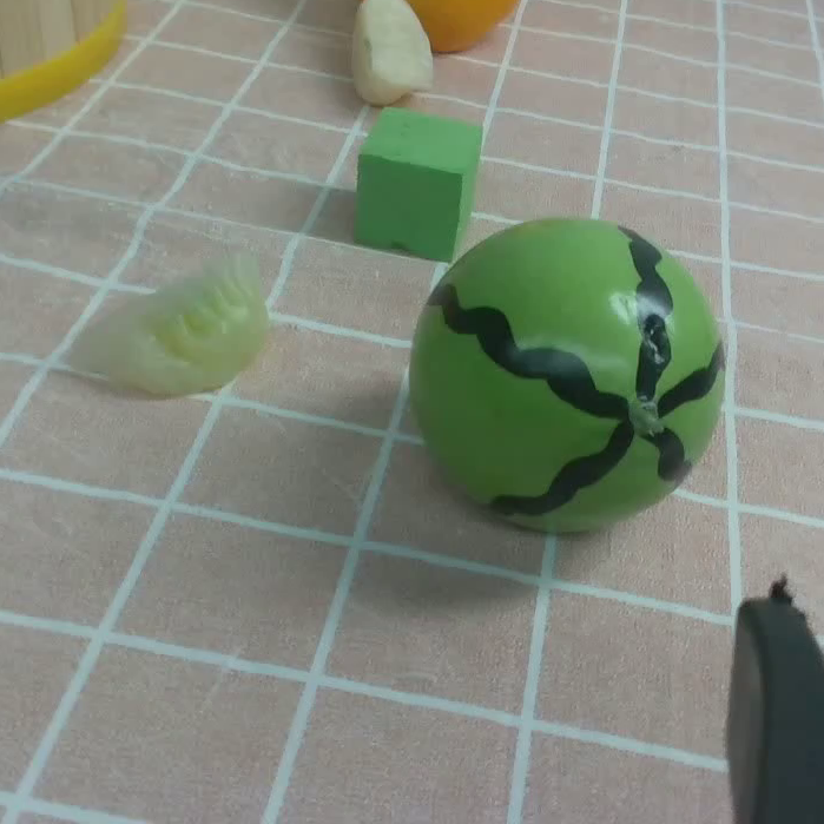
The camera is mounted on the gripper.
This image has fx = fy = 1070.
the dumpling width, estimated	1.2 inches
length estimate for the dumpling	2.0 inches
